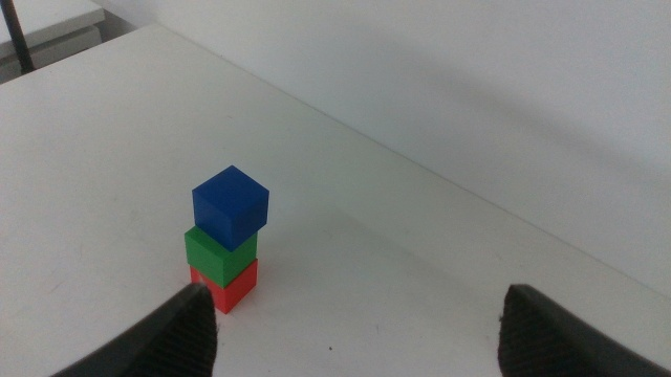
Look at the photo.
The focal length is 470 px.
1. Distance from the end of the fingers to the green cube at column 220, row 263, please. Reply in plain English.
From the fingertips, the distance to the green cube at column 220, row 263 comes to 35.5 cm.
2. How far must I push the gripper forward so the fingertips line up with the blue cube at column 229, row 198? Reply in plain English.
In the gripper's forward direction, the gap from the tips to the blue cube at column 229, row 198 measures 30.7 cm.
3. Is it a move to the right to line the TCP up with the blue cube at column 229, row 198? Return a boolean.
False
